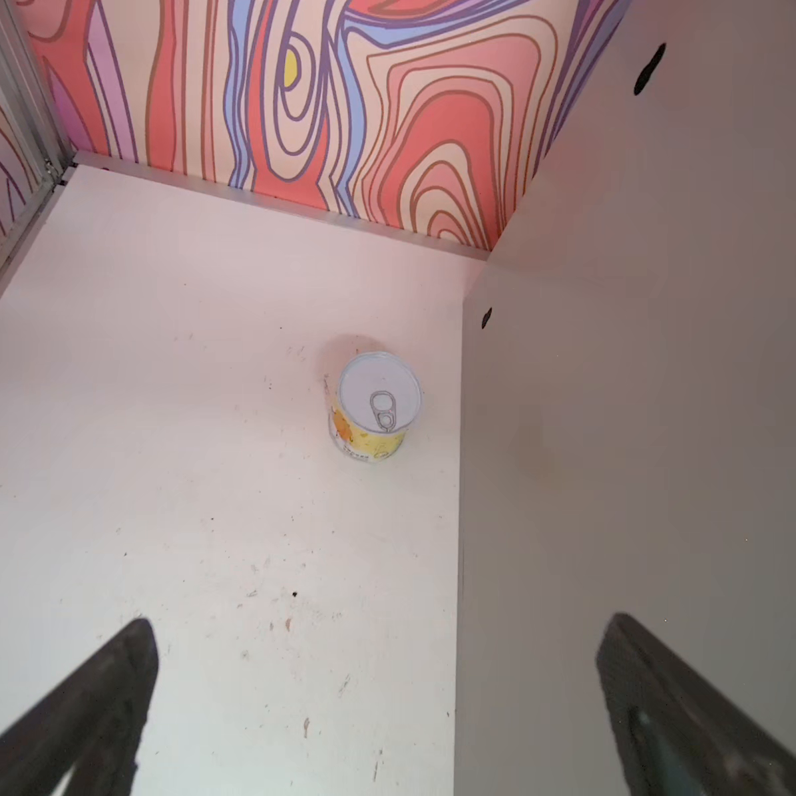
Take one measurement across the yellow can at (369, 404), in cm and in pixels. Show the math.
Physical size ≈ 6.7 cm
Edges: (337, 388), (410, 424)
Size in pixels = √((410 − 337)² + (424 − 388)²) = 81 px
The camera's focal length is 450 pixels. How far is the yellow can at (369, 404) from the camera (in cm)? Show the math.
Depth = focal length × physical size / size in pixels = 450 × 6.7 / 81 = 37.2 cm
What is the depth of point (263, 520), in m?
0.374
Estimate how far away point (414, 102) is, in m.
0.465
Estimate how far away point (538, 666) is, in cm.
25.2
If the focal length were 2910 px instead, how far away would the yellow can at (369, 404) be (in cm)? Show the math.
Depth = focal length × physical size / size in pixels = 2910 × 6.7 / 81 = 240.7 cm
